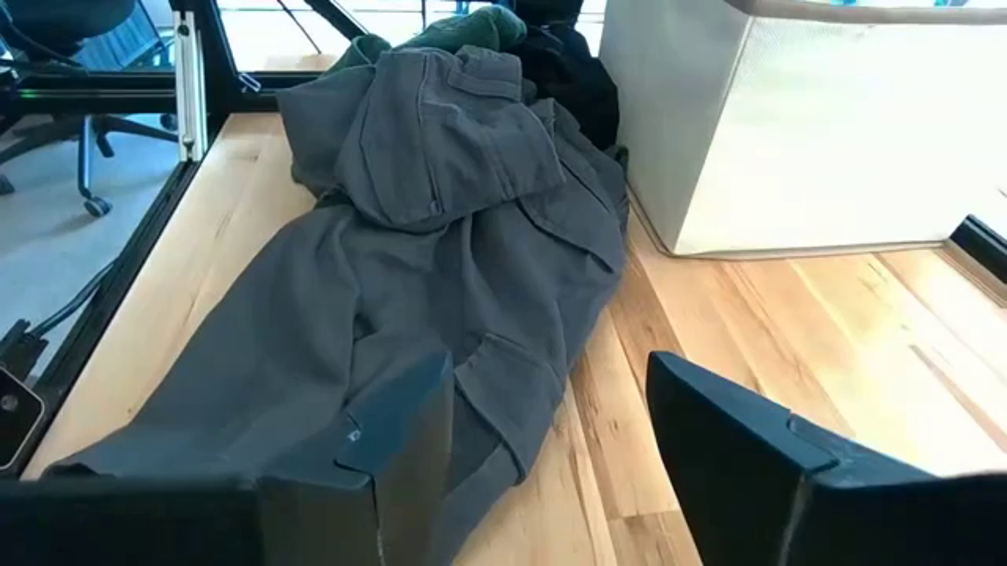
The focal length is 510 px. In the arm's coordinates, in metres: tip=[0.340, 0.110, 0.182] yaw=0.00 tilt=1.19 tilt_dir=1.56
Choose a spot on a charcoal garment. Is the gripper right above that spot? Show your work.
Charcoal garment: pixel (425, 269)
Going straight down, the gripper lands: below the image
Error right in the image ≈ -0.068 m
Error up in the image ≈ 0.219 m
Image right, in the arm's axes = (cos(yaw), sin(yaw)) = (cos(0.00), sin(0.00)) = (1.000, 0.000)
Image up, in the arm's axes = (-sin(yaw), cos(yaw)) = (0.000, 1.000)
Move = error right × image right + error up × image up = -0.068 × (1.000, 0.000) + 0.219 × (0.000, 1.000) = (-0.068, 0.219) m
Target = tip + move = (0.340, 0.110) + (-0.068, 0.219) = (0.272, 0.329) m
Distance to move = √((-0.068)² + 0.219²) = 0.229 m
Lined up (within 0.02 m)? 0.229 ≥ 0.02, so no
